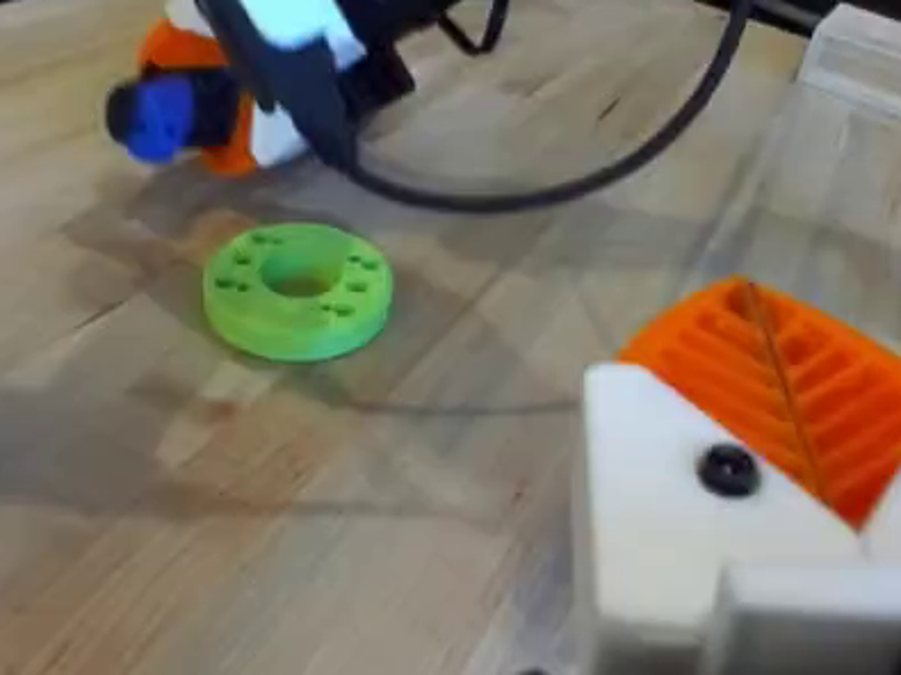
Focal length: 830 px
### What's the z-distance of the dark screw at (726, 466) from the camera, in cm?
around 11.4 cm

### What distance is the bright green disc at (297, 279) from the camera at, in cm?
around 42.9 cm

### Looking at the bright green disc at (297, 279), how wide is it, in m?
around 0.087 m

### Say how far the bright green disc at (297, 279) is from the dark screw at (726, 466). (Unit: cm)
around 35.1 cm

